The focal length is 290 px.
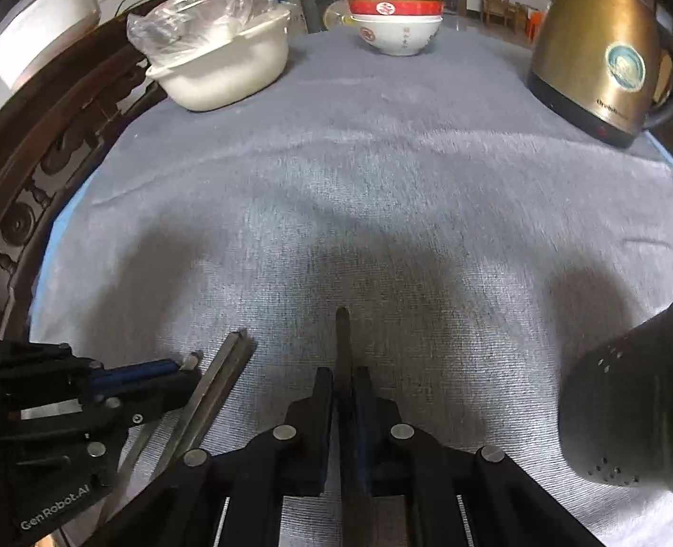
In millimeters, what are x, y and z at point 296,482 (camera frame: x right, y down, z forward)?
(-11, 53, 61)

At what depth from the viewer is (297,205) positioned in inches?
6.95

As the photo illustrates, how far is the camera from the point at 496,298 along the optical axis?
0.129 meters

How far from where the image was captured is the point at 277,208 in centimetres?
17.9

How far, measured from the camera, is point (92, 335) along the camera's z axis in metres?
0.157

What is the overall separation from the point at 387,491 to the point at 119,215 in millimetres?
292

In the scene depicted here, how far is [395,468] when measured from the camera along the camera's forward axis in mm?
65

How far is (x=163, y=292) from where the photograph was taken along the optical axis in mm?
163

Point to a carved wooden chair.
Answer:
(26,177)

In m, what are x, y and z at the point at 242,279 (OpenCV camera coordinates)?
(-0.052, 0.003, 0.157)

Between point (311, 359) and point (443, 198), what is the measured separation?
11.8cm

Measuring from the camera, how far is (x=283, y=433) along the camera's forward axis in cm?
7.5

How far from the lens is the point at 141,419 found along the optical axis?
0.095m

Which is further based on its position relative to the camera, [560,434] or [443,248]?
[443,248]

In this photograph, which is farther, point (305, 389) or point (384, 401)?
point (305, 389)

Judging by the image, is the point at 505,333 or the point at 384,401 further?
the point at 505,333

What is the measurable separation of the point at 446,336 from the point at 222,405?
0.113 m

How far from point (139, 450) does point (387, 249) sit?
0.183 meters
